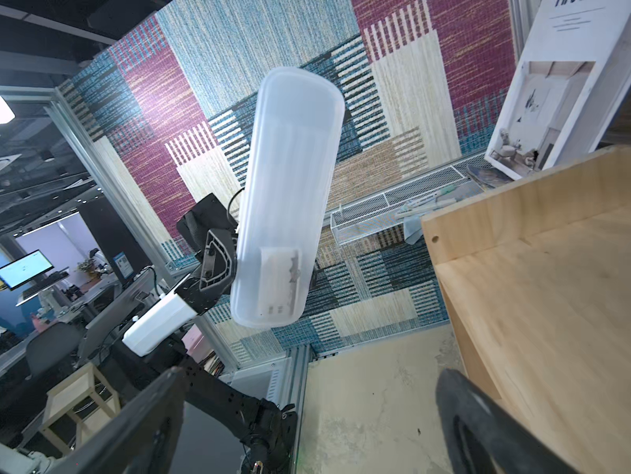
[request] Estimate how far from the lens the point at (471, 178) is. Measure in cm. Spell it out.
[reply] Fifty-two centimetres.
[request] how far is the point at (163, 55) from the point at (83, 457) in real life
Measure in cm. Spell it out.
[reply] Seventy-five centimetres.
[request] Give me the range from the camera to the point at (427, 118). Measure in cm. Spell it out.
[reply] Sixty-two centimetres.
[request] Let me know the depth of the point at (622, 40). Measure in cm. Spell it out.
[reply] Thirty-one centimetres.
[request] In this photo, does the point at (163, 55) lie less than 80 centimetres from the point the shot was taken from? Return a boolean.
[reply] True
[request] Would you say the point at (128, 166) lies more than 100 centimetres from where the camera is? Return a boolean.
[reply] False
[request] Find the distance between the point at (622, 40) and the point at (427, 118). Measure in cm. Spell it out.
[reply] Thirty-two centimetres.
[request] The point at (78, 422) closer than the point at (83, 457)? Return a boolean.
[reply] False
